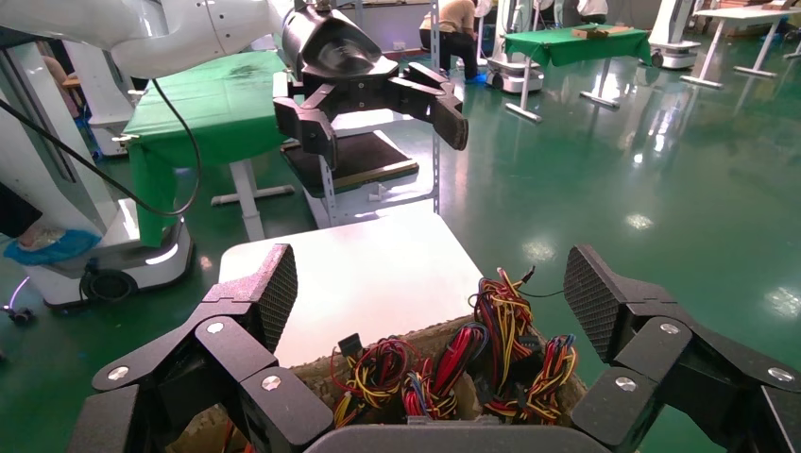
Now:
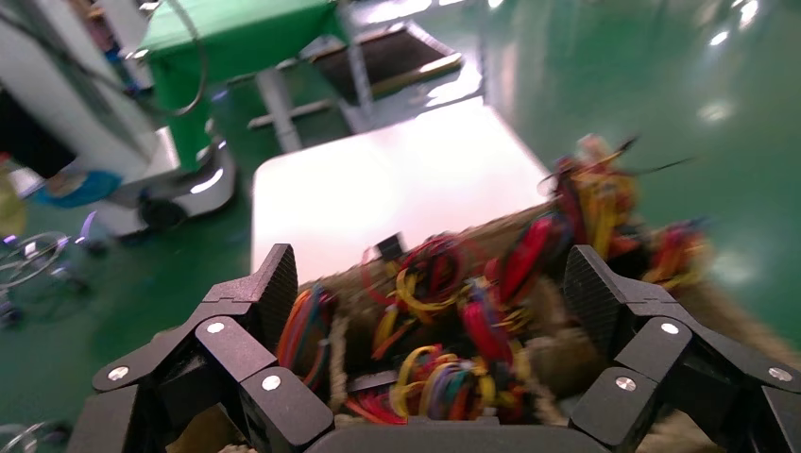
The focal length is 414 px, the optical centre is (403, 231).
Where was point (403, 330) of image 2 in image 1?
[355, 413]
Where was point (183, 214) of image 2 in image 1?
[131, 287]
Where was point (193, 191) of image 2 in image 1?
[146, 263]
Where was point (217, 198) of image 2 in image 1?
[170, 272]
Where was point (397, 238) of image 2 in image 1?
[354, 338]
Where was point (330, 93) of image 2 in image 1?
[296, 181]
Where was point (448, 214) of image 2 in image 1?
[398, 309]
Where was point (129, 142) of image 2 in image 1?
[87, 211]
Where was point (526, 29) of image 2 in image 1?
[477, 139]
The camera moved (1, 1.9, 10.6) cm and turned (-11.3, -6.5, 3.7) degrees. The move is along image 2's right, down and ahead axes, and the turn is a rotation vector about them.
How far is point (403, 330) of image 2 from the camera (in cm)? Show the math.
In image 1: (355, 413)
Lens distortion: small
With the camera's turn undone = (355, 413) rotated by (11.3, 6.5, -3.7) degrees = (412, 323)
Parallax in x = 412 - 403 = 9 px, too small to triangulate
Depth ≈ 33.3 cm
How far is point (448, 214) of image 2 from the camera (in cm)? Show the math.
In image 1: (398, 309)
Lens distortion: small
With the camera's turn undone = (398, 309) rotated by (11.3, 6.5, -3.7) degrees = (447, 225)
Parallax in y = 225 - 214 = 11 px
Pixels from centre = 225 - 231 = -6 px
Depth = (focal length × move down - pixels from centre × move ahead) / parallax = (414 × 1.9 - (-6) × 10.6) / 11 = (786.6 - (-63.6)) / 11 = 850.2 / 11 = 77.3 cm
